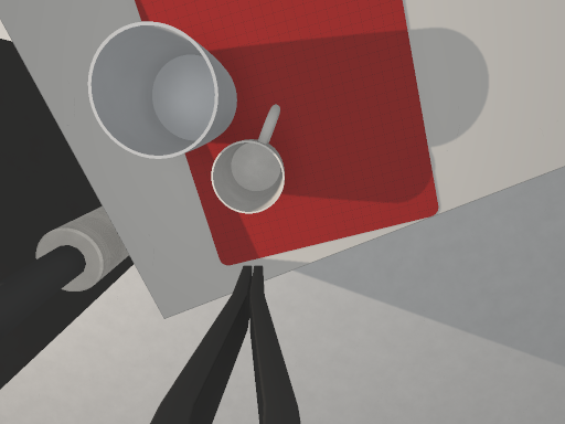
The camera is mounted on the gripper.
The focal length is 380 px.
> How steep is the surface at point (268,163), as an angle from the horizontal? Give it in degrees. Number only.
0
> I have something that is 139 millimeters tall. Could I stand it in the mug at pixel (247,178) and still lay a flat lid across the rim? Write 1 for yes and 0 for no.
0
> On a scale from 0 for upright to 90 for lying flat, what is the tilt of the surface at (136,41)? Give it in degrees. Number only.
1
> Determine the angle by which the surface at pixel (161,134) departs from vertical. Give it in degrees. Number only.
3
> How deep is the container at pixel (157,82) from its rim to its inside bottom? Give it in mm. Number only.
135
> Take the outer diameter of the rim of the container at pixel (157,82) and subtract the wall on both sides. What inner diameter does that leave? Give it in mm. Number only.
107
